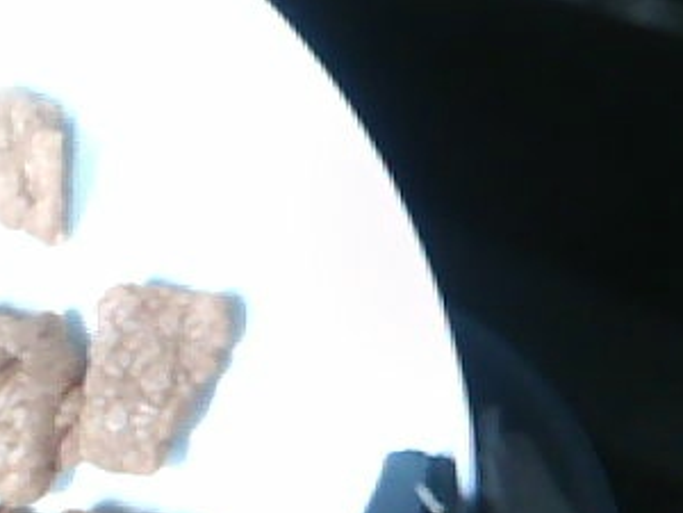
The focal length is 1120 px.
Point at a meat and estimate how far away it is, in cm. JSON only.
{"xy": [160, 347], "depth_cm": 14.1}
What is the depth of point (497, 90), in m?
0.254
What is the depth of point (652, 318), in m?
0.233
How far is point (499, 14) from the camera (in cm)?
25.9
